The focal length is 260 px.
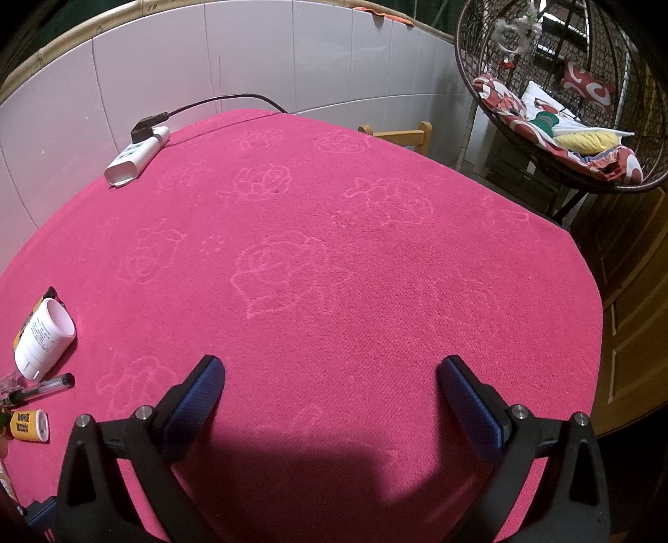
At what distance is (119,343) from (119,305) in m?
0.030

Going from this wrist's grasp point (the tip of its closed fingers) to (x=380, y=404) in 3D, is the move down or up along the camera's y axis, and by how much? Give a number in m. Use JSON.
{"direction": "down", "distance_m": 0.019}

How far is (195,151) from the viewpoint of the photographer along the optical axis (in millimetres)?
261

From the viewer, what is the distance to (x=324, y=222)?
6.82 inches

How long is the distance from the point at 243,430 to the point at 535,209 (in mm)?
2047

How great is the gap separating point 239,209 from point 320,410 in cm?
15.3

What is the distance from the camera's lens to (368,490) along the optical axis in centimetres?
8.1

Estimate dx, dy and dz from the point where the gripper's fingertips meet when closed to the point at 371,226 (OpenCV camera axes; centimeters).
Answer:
(2.6, -7.4, 4.1)

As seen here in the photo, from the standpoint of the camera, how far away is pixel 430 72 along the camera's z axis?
2.507 feet

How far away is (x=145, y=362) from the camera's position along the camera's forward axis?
0.111 meters

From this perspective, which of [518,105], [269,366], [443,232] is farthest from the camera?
[518,105]

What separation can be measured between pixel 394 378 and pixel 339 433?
0.118 feet

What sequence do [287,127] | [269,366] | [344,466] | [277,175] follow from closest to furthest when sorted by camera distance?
[344,466], [269,366], [277,175], [287,127]

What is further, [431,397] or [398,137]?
[398,137]

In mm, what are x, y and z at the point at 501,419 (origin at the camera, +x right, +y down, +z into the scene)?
(56, 45, 62)

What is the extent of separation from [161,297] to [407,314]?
0.148 meters

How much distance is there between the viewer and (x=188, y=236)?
6.59 inches

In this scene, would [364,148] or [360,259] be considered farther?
[364,148]

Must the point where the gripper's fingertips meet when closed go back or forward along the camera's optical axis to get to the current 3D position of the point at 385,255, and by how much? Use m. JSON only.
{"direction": "forward", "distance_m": 0.026}

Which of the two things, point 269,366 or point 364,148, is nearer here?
point 269,366

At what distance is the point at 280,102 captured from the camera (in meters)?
0.456

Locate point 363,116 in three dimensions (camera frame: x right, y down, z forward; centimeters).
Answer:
(9.9, -51.0, 67.4)

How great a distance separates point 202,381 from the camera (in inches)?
3.50

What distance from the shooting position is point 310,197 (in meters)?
0.191

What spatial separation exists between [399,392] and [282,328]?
0.214ft

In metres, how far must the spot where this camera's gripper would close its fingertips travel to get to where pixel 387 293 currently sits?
0.043

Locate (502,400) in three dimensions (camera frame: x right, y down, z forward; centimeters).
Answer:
(6.2, 4.3, 7.1)
